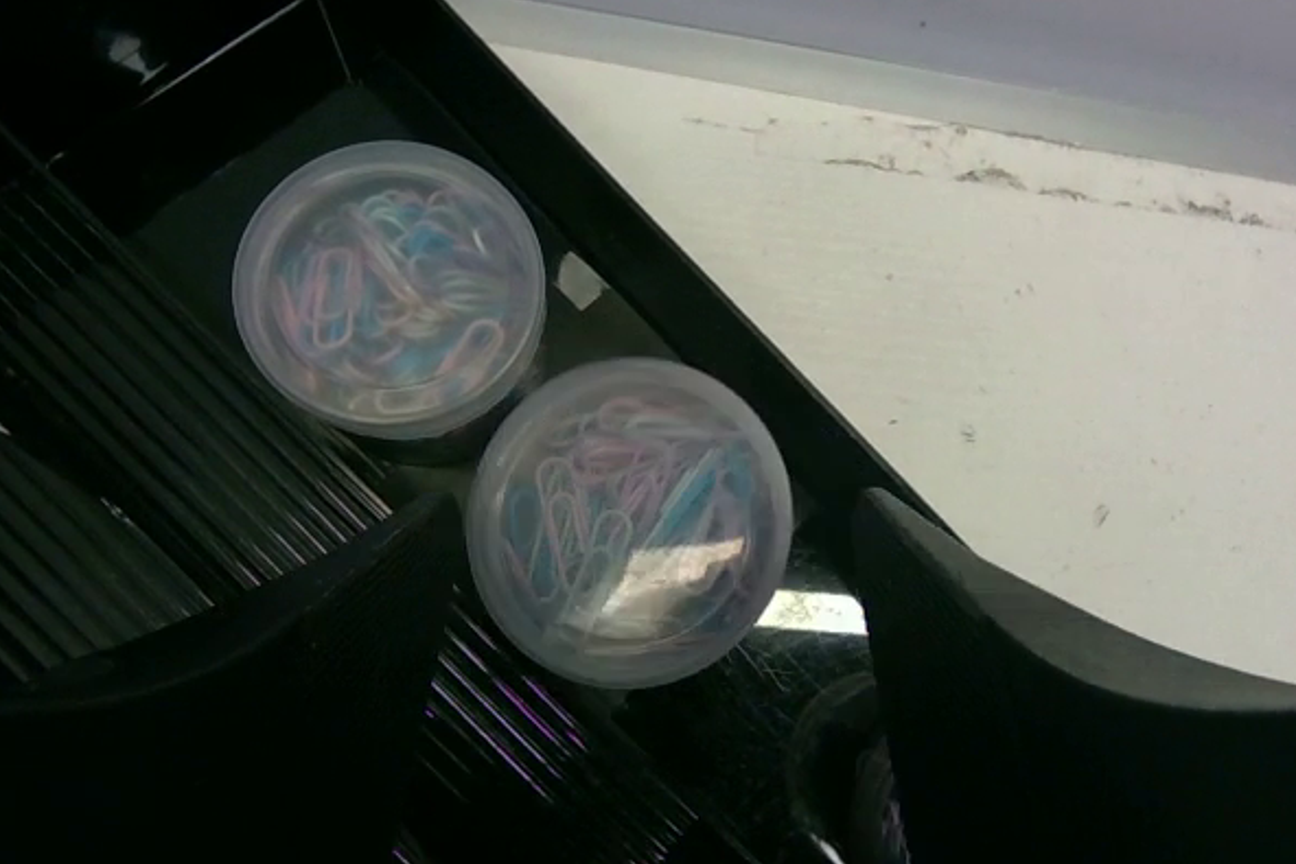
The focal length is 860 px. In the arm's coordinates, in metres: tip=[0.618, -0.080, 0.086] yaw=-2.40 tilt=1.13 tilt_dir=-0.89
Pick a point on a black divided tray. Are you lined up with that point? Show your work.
Black divided tray: at (226, 31)
Where the gripper would land if lowered straight down: (636, 565)
Offset right in the picture ≈ -0.106 m
Offset up in the picture ≈ 0.135 m
Picture right, in the arm's axes = (cos(yaw), sin(yaw)) = (cos(-2.40), sin(-2.40)) = (-0.737, -0.675)
Picture up, in the arm's axes = (-sin(yaw), cos(yaw)) = (0.675, -0.737)
Move = offset right * picture right + offset up * picture up = -0.106 * (-0.737, -0.675) + 0.135 * (0.675, -0.737) = (0.169, -0.028) m
Goal = tip + move = (0.618, -0.080) + (0.169, -0.028) = (0.787, -0.108) m
Distance to move = sqrt(0.169^2 + (-0.028)^2) = 0.171 m
Lined up (within 0.02 m)? 0.171 >= 0.02, so no
